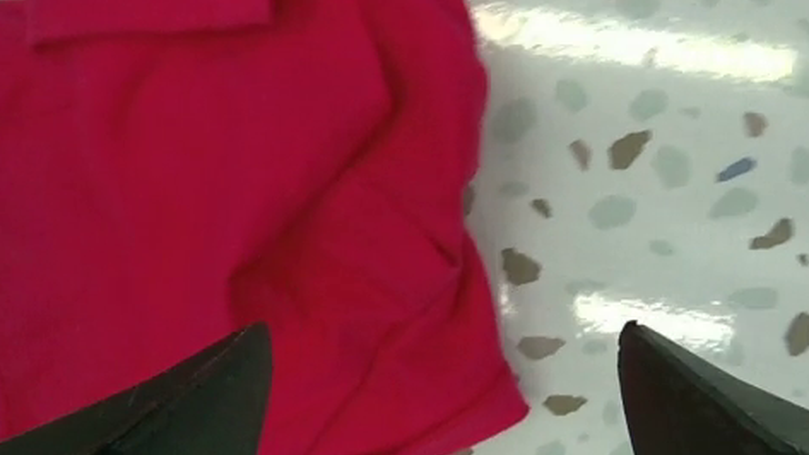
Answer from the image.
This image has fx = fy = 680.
Question: how far sideways is the red cloth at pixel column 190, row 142 from the tool tip
[A] 100 millimeters left [B] 100 millimeters right
Answer: A

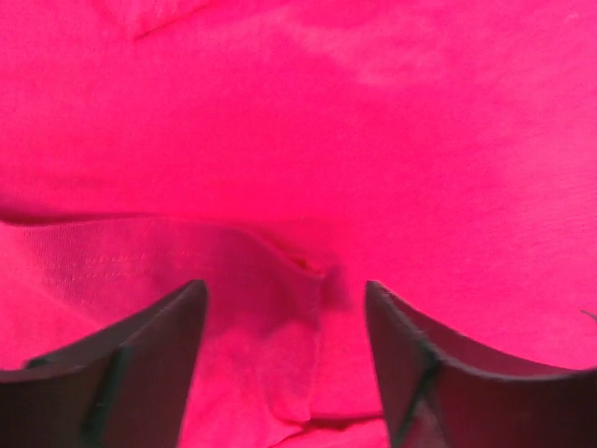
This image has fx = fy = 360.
Question: how far sideways is the red cloth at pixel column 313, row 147 from the tool tip
(Unit: mm)
Answer: 13 millimeters right

